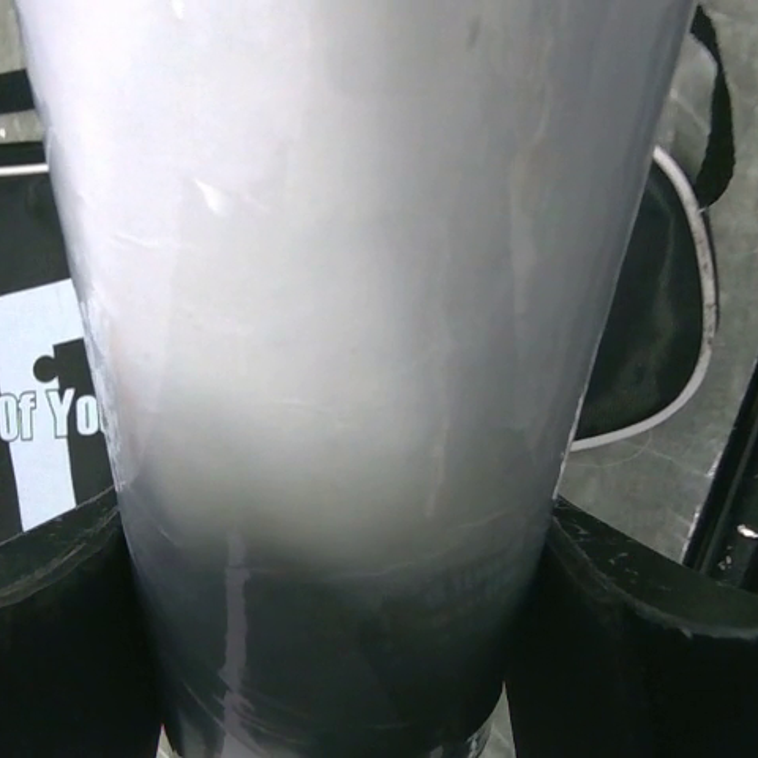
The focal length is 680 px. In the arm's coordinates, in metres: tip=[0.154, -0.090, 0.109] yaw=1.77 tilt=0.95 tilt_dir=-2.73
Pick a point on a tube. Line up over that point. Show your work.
Tube: at (348, 169)
Where the gripper would land: (434, 442)
Error right in the picture ~ 0.032 m (measured parallel to the ground, though from here the point appears left of the landing spot)
Error up in the picture ~ 0.030 m
Picture right, in the arm's axes = (cos(yaw), sin(yaw)) = (cos(1.77), sin(1.77)) = (-0.198, 0.980)
Picture up, in the arm's axes = (-sin(yaw), cos(yaw)) = (-0.980, -0.198)
Move = error right * picture right + error up * picture up = 0.032 * (-0.198, 0.980) + 0.030 * (-0.980, -0.198) = (-0.036, 0.025) m
New position = tip + move = (0.154, -0.090) + (-0.036, 0.025) = (0.118, -0.065) m
Length of the move = sqrt((-0.036)**2 + 0.025**2) = 0.044 m
Lined up already (within 0.02 m)? 0.044 >= 0.02, so no
